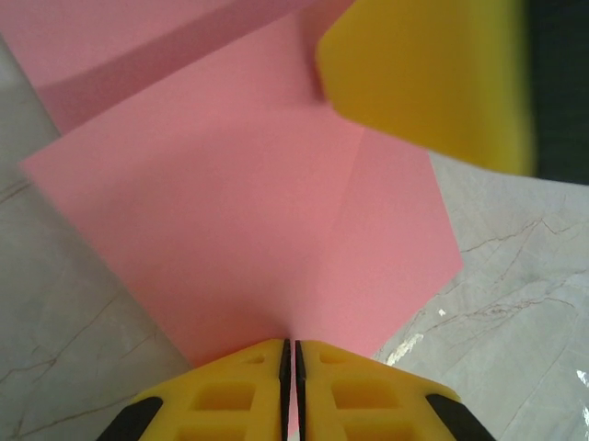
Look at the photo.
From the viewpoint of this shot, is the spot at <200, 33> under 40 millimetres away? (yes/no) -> no
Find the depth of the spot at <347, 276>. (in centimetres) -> 10.6 centimetres
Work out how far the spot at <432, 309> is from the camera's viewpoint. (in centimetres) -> 12.5 centimetres
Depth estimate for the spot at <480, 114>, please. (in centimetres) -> 4.7 centimetres
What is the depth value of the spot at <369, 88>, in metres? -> 0.062 metres
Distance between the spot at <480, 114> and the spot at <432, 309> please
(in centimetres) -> 9.3 centimetres
